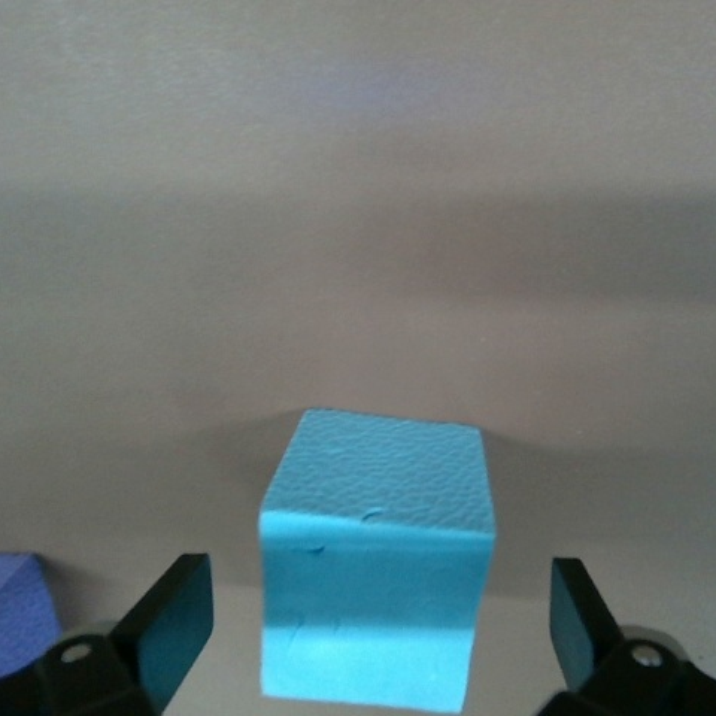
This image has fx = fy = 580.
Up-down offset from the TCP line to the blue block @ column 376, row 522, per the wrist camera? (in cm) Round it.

2 centimeters up.

